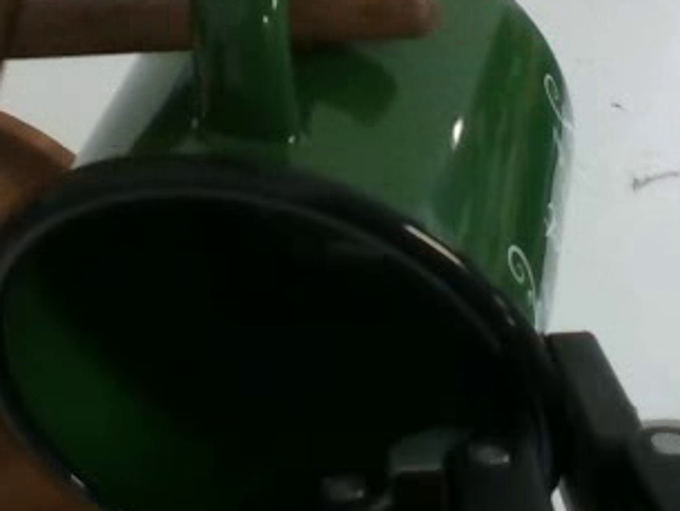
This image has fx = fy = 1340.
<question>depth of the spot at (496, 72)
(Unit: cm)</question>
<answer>19.5 centimetres.</answer>
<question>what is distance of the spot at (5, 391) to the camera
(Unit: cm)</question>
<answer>19.6 centimetres.</answer>
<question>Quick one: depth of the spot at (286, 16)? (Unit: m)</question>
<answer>0.159 metres.</answer>
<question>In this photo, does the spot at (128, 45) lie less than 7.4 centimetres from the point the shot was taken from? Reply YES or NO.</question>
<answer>NO.</answer>
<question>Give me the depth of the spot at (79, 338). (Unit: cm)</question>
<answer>20.9 centimetres.</answer>
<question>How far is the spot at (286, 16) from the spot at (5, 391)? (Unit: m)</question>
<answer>0.074 metres.</answer>
